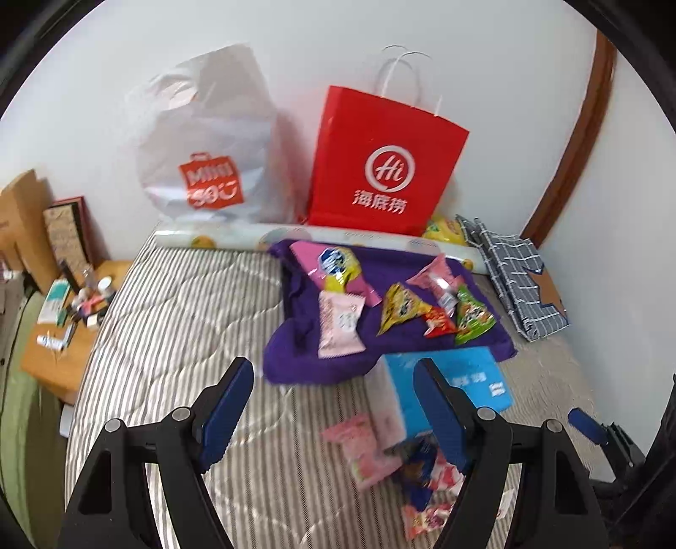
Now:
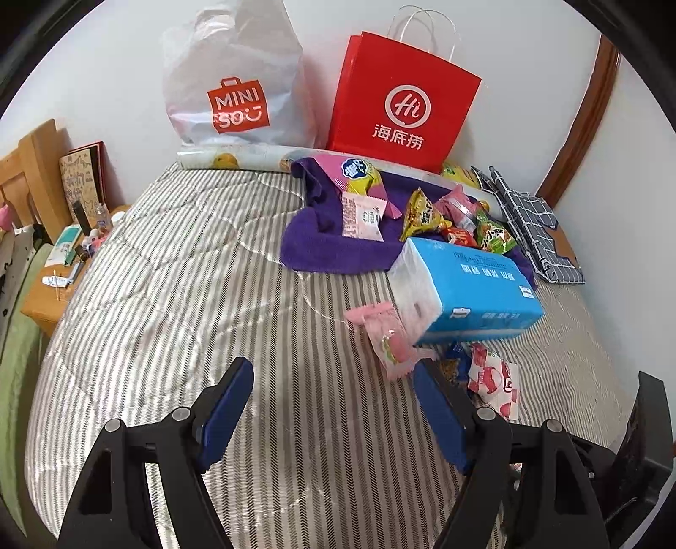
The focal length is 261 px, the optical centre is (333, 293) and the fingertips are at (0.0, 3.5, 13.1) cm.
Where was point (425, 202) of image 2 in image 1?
[403, 296]
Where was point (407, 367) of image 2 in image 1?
[377, 478]
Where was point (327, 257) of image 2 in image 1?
[306, 374]
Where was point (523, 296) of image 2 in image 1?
[492, 396]
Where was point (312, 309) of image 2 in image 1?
[294, 425]
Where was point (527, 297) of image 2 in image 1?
[497, 394]
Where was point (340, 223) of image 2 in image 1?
[318, 328]
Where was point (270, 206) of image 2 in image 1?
[250, 303]
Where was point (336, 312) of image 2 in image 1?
[316, 427]
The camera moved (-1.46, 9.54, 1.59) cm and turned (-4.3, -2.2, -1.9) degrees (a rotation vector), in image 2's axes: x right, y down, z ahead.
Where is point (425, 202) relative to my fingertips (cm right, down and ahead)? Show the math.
In image 1: (403, 296)
Lens distortion: too large to triangulate
Depth ≈ 29.4 cm
Right of the camera ≈ 11.4 cm
Down from the camera ≈ -11.3 cm
From the fingertips = (right, down, depth) - fingertips = (11.4, -11.3, 29.4) - (0.0, 3.5, 13.1) = (11.4, -14.8, 16.3) cm
Would the fingertips close on that exact spot? no
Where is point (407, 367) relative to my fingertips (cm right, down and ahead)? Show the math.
In image 1: (377, 478)
Lens distortion: too large to triangulate
Depth ≈ 17.4 cm
Right of the camera ≈ 5.3 cm
Down from the camera ≈ 5.3 cm
From the fingertips = (right, down, depth) - fingertips = (5.3, 5.3, 17.4) - (0.0, 3.5, 13.1) = (5.3, 1.8, 4.3) cm
Would the fingertips close on that exact spot? no
